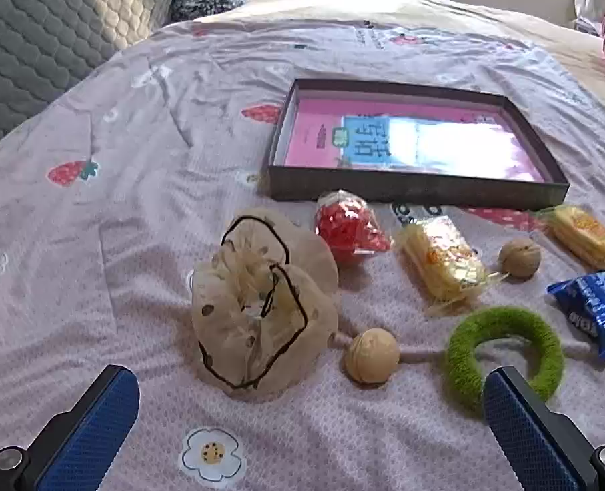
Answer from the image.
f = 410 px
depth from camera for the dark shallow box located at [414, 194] Approximately 37.2 cm
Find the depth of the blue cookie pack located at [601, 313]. Approximately 22.7 cm
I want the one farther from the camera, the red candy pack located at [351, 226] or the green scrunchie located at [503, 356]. The red candy pack
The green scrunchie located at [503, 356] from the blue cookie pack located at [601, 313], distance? Approximately 8.3 cm
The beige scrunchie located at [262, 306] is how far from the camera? Approximately 24.1 cm
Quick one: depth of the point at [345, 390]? Approximately 22.6 cm
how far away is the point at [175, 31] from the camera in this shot Approximately 83.8 cm
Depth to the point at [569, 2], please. Approximately 214.8 cm
